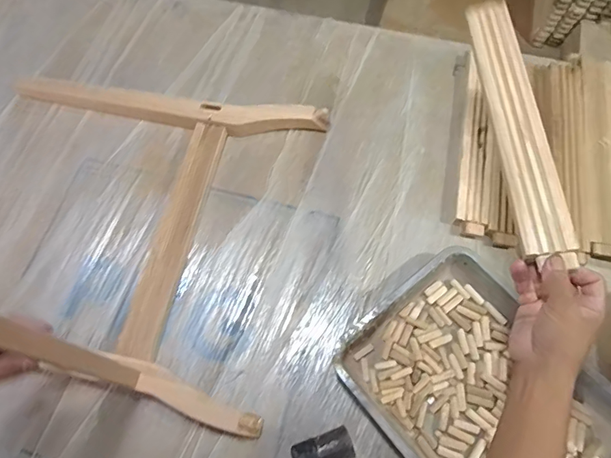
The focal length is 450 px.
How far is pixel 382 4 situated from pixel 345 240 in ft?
5.63

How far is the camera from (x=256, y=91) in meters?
0.92

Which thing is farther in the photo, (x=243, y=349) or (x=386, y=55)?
(x=386, y=55)

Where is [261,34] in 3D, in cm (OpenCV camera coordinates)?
(-9.3, -41.5, 97.2)

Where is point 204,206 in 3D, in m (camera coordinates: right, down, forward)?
(-0.180, -0.039, 0.810)

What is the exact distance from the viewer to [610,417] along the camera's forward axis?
25.55 inches

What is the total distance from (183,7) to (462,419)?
3.242ft

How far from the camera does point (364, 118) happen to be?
2.885ft

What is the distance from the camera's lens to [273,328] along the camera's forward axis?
2.383 ft

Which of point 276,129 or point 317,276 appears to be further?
point 276,129

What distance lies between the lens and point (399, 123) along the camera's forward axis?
0.87 metres

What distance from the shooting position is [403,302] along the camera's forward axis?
0.72 metres

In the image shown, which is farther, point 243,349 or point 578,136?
point 578,136

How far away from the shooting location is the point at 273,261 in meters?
0.77

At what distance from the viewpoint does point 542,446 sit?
0.41m

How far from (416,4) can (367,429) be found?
1.87m

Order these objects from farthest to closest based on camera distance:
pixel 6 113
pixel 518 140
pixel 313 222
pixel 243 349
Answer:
1. pixel 6 113
2. pixel 313 222
3. pixel 243 349
4. pixel 518 140

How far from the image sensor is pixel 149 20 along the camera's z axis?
1.00m

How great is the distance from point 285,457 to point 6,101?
86.0cm

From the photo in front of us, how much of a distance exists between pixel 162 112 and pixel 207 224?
0.26 metres

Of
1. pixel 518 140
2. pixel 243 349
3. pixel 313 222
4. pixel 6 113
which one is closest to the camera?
pixel 518 140

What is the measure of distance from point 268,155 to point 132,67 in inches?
14.83

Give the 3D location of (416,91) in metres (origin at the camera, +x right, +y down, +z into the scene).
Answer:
(0.220, -0.272, 0.899)
